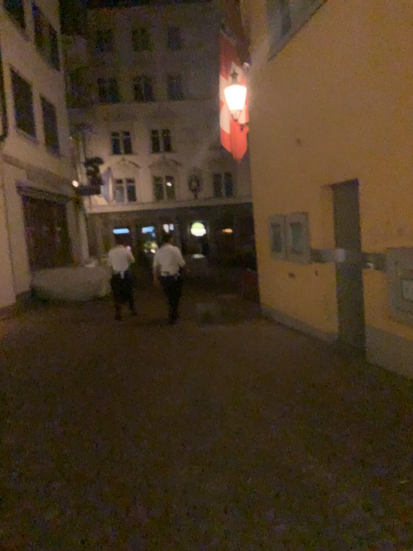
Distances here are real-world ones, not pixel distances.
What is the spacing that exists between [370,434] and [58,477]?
213cm

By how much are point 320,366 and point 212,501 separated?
8.77ft

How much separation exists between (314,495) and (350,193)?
123 inches

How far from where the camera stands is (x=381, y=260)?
4.52 metres

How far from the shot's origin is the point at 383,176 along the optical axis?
14.3 ft

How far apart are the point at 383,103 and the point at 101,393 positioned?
3.81 m

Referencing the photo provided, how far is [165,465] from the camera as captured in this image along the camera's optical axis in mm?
3061

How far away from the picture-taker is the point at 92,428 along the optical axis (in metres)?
3.63

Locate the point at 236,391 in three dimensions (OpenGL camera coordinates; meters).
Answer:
(0.29, -1.16, -4.39)

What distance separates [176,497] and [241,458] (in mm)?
601

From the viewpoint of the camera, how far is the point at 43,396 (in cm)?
430

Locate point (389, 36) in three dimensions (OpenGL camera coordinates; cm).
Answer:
(167, 211, -421)

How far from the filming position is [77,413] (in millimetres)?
3932

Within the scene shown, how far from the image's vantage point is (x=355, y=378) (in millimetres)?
4434

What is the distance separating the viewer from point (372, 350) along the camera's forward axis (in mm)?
4797

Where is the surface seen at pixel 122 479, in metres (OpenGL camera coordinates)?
(-0.51, -1.30, -2.86)

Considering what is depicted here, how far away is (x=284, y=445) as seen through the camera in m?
3.23
